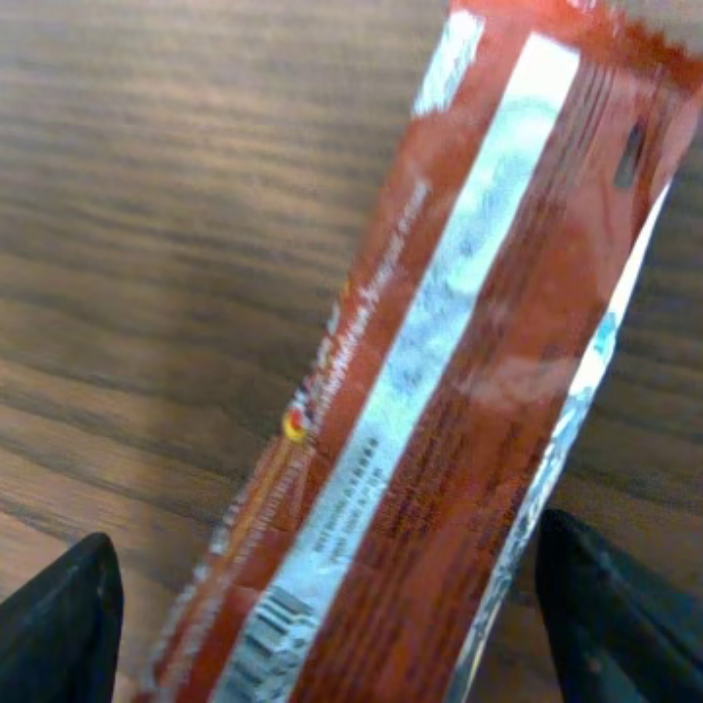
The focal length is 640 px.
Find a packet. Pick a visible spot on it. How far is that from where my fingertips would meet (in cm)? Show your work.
Where the fingertips would meet: at (309, 581), depth ≈ 9.5 cm
Packet: at (336, 608), depth ≈ 8.0 cm
Forward = object depth - fingertip depth = 8.0 - 9.5 = -1.5 cm
Right of the fingertips ≈ 0.4 cm
Down from the fingertips ≈ -0.2 cm
Total distance = √(forward² + right² + down²) = √((-1.5)² + 0.4² + (-0.2)²) = 1.6 cm
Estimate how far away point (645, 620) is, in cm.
6.3
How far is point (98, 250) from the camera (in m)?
0.135
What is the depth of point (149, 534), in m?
0.116
